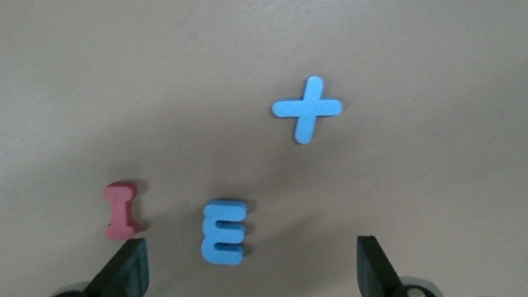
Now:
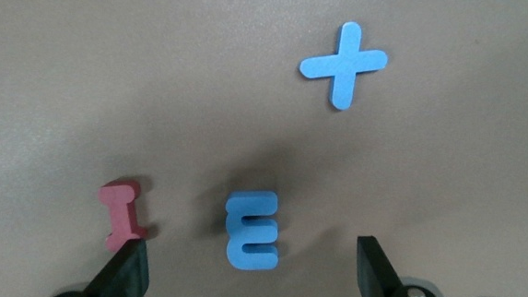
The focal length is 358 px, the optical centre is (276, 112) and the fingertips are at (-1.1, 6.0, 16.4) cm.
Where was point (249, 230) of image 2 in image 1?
[221, 232]
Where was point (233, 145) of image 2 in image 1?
[214, 162]
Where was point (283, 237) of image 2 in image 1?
[248, 240]
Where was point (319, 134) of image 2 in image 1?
[284, 160]
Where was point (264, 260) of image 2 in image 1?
[230, 257]
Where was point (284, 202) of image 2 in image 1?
[251, 211]
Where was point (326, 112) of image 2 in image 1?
[290, 144]
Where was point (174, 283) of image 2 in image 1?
[156, 270]
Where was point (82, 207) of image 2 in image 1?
[87, 202]
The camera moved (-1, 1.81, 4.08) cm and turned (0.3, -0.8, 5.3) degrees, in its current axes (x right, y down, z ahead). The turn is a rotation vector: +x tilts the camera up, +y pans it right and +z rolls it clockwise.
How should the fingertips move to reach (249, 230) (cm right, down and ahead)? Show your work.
In image 1: (221, 232)
Lens distortion: small
Without the rotation = (221, 232) rotated by (-0.3, 0.8, -5.3) degrees = (237, 238)
Shift in x = 237 - 249 = -12 px
Pixels from centre = 237 - 276 = -39 px
Depth = (focal length × move right - pixels from centre × move ahead) / shift = (358 × (-1) - (-39) × 4.08) / (-12) = (-358 - (-159.12)) / (-12) = -198.88 / (-12) = 16.6 cm
Right of the camera = (x - centre x) × depth / focal length = (249 - 276) × 16.6 / 358 = -1.3 cm
Down from the camera = (y - centre y) × depth / focal length = (230 - 112) × 16.6 / 358 = 5.5 cm
Offset = (right, down, depth) - fingertips = (-1.3, 5.5, 16.6) - (-1.1, 6.0, 16.4) = (-0.2, -0.5, 0.2) cm
Between the fingers? yes
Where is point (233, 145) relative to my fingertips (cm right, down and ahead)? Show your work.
In image 1: (214, 162)
Lens distortion: small
Without the rotation = (214, 162) rotated by (-0.3, 0.8, -5.3) degrees = (224, 169)
Shift in y = 169 - 145 = 24 px
Pixels from centre = 169 - 112 = 57 px
Depth = (focal length × move down - pixels from centre × move ahead) / shift = (358 × 1.81 - 57 × 4.08) / 24 = (647.98 - 232.56) / 24 = 415.42 / 24 = 17.3 cm
Right of the camera = (x - centre x) × depth / focal length = (233 - 276) × 17.3 / 358 = -2.1 cm
Down from the camera = (y - centre y) × depth / focal length = (145 - 112) × 17.3 / 358 = 1.6 cm
Offset = (right, down, depth) - fingertips = (-2.1, 1.6, 17.3) - (-1.1, 6.0, 16.4) = (-1.0, -4.4, 0.9) cm
Between the fingers? no
